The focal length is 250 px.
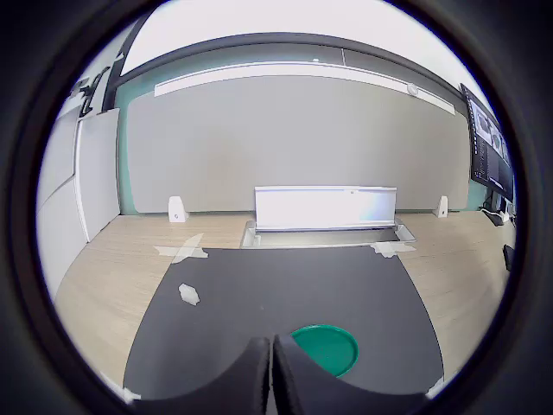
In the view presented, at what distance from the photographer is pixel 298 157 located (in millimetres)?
480

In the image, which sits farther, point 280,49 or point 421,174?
point 421,174

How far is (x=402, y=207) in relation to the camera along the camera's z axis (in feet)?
1.696

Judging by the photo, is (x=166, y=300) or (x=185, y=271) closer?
(x=166, y=300)

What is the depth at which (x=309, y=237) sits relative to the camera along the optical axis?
19.07 inches

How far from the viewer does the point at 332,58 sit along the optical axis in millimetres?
423

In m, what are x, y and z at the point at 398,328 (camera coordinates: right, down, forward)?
(0.149, 0.142, 0.228)

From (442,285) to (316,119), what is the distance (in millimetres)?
396

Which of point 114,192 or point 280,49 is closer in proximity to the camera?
point 280,49

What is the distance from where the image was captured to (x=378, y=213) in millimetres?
503

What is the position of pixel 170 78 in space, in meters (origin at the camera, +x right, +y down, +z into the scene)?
(-0.277, -0.349, 0.447)

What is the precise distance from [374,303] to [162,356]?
283mm

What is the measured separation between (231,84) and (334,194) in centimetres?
31.7

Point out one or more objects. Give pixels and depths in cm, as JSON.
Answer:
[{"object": "terminal", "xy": [187, 295], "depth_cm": 30.6}, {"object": "lid", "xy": [327, 347], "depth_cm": 22.2}]

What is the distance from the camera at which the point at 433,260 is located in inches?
13.58

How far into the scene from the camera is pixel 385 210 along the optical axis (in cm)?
50.0

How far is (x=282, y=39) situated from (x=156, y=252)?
0.523 meters

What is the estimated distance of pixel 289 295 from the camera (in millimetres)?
314
